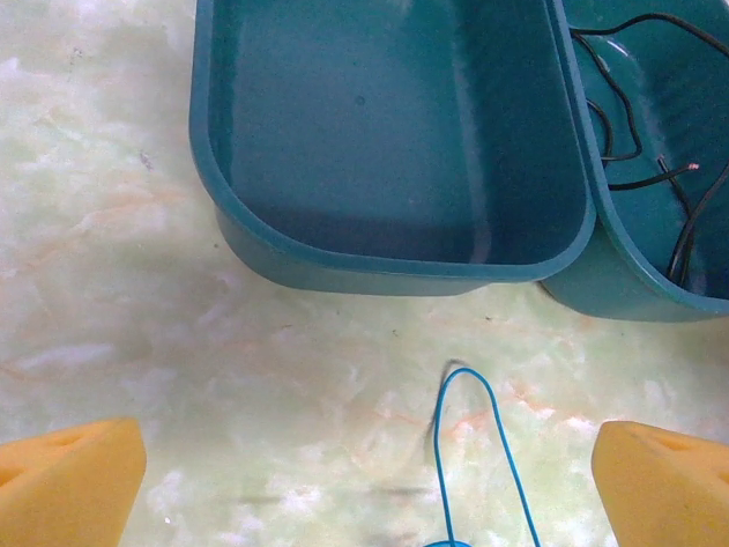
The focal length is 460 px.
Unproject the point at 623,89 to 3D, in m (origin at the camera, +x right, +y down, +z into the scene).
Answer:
(0.191, -0.136, 0.333)

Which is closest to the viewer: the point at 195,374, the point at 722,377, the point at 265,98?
the point at 195,374

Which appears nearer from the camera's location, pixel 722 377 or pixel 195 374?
pixel 195 374

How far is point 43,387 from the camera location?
6.32 inches

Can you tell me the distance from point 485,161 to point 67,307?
21.3 cm

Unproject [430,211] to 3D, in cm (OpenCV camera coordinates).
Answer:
(3.5, -3.3, 23.9)

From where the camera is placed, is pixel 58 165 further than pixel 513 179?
No

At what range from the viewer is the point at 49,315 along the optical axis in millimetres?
168

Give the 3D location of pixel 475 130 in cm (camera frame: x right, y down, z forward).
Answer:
(6.4, -8.3, 26.2)

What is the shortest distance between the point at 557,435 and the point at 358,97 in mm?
204

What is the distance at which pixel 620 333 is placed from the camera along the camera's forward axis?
261mm

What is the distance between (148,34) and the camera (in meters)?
0.22

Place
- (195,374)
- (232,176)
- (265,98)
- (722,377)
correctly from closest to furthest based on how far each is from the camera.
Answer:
(195,374)
(232,176)
(265,98)
(722,377)

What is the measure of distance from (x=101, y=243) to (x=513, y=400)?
7.85 inches

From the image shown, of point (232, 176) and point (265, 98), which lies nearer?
point (232, 176)

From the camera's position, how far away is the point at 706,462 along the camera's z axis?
7.1 cm

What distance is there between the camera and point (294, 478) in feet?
0.59

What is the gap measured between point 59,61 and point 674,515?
263 millimetres

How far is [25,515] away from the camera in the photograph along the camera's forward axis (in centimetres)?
6.4

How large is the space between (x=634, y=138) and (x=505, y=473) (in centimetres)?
23.6

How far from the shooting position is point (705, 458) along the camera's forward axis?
73 millimetres

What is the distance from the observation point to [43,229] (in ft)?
0.58

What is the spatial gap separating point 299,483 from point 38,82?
203 mm
